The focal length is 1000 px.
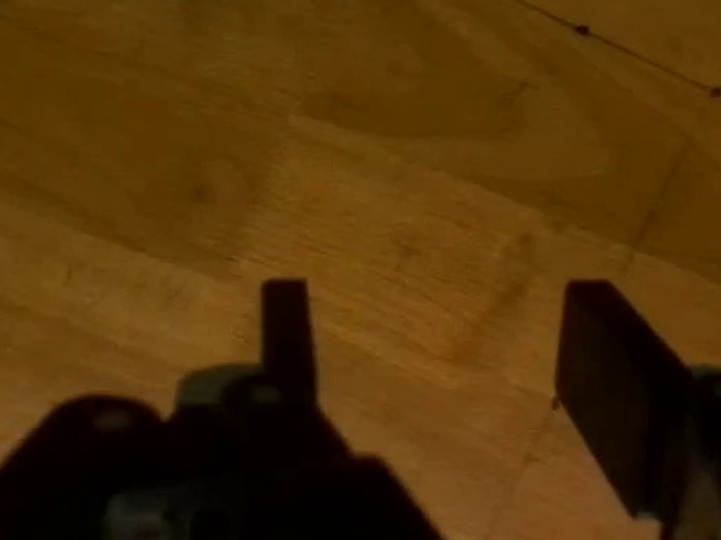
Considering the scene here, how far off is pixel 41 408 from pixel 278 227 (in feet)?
0.411

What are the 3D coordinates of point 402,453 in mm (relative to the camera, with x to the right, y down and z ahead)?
(18, 82, 463)

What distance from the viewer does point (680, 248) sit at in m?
0.462

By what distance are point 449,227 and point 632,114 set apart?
0.091 m

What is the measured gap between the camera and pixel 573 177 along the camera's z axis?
43.8 cm

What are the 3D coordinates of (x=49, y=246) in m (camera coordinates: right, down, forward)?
(-0.125, -0.009, 0.393)

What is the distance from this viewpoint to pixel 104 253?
1.311ft

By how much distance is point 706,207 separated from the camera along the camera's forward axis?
45.8cm

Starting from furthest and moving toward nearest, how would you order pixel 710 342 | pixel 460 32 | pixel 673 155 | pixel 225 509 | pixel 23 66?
1. pixel 710 342
2. pixel 673 155
3. pixel 460 32
4. pixel 23 66
5. pixel 225 509

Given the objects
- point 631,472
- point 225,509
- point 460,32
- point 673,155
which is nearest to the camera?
point 225,509

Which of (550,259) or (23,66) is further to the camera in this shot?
(550,259)

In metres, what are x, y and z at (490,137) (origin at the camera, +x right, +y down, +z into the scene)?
(0.053, -0.056, 0.423)

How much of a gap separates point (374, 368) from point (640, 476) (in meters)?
0.304

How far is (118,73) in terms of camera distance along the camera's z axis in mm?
377

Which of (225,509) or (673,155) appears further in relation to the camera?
(673,155)

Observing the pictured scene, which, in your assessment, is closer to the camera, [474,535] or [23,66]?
[23,66]

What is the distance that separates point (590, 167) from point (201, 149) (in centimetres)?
16.6

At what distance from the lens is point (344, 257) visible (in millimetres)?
425

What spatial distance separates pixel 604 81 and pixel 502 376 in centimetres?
13.7

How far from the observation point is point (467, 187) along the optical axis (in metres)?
0.428

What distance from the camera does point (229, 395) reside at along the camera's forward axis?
0.413ft

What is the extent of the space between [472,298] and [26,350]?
191mm

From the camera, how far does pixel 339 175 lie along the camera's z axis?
41.3 cm
